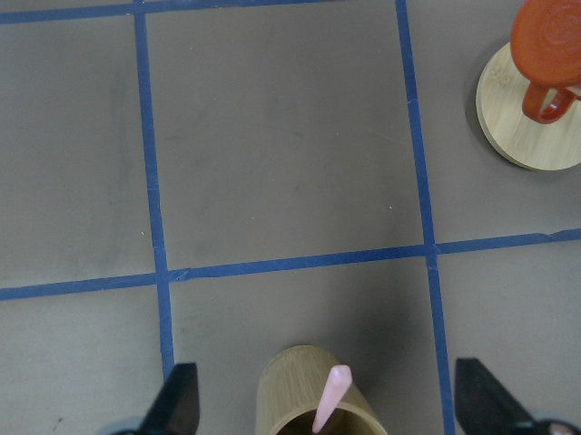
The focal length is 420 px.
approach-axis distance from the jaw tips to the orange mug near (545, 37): 10.4 centimetres
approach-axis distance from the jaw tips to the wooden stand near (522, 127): 23.0 centimetres
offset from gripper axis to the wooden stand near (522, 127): 19.2 centimetres to the right, 11.4 centimetres up
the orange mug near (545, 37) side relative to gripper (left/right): Right
